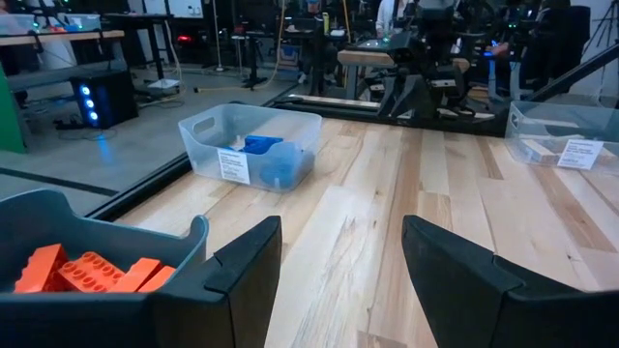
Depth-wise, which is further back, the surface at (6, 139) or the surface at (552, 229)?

the surface at (6, 139)

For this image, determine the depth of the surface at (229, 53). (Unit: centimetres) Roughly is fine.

470 cm

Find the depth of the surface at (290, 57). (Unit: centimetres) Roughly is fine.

457 cm

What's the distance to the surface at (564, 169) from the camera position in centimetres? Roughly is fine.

52 cm

